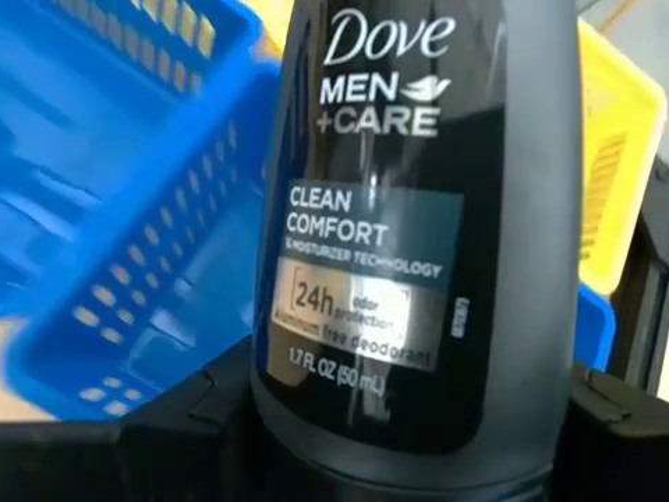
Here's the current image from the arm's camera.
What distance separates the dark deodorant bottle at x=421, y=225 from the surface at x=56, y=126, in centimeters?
16.5cm.
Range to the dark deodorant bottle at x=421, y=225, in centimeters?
5.8cm.
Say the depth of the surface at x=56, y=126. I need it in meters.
0.168m.
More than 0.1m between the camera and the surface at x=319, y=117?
No.
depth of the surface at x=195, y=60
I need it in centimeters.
16.0cm.
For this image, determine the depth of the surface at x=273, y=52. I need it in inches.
5.7in.
